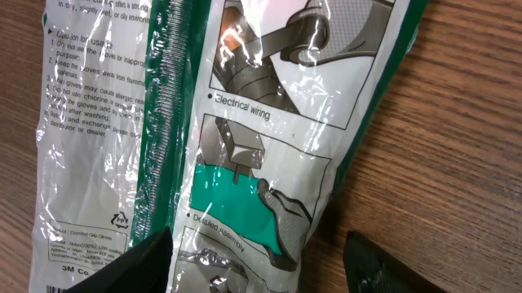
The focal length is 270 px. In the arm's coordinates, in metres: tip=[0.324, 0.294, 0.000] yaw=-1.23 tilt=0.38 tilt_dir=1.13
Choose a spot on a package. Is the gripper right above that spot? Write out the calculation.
Package: pixel (210, 96)
Where the gripper would land: (257, 242)
Gap right in the picture ≈ -0.014 m
Gap up in the picture ≈ 0.051 m
Picture right, in the arm's axes = (cos(yaw), sin(yaw)) = (cos(-1.23), sin(-1.23)) = (0.334, -0.942)
Picture up, in the arm's axes = (-sin(yaw), cos(yaw)) = (0.942, 0.334)
Move = gap right * picture right + gap up * picture up = -0.014 * (0.334, -0.942) + 0.051 * (0.942, 0.334) = (0.043, 0.030) m
New position = tip + move = (0.324, 0.294) + (0.043, 0.030) = (0.367, 0.324) m
Length of the move = sqrt(0.043^2 + 0.030^2) = 0.052 m
Lined up (within 0.02 m)? 0.052 >= 0.02, so no
